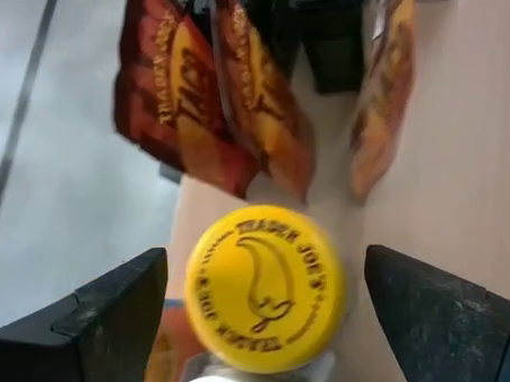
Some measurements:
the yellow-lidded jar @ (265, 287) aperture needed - 4.8 cm.
